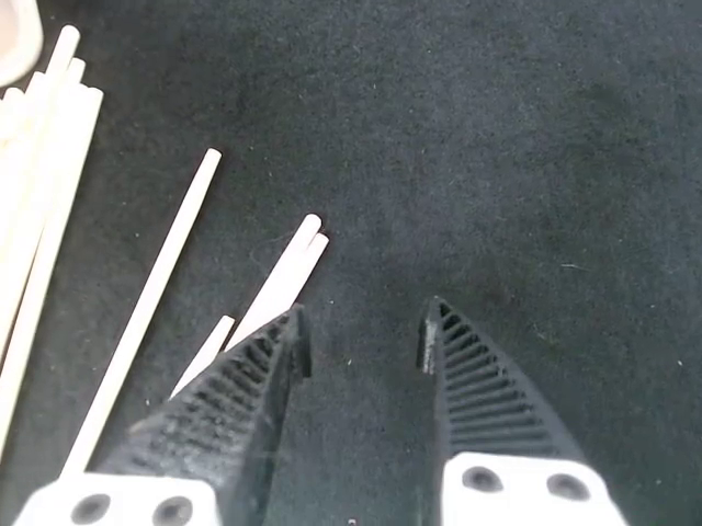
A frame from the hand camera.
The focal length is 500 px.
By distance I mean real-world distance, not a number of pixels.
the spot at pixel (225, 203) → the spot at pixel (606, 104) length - 135 millimetres.
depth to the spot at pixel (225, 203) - 170 millimetres.
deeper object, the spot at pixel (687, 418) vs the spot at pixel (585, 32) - The spot at pixel (585, 32).
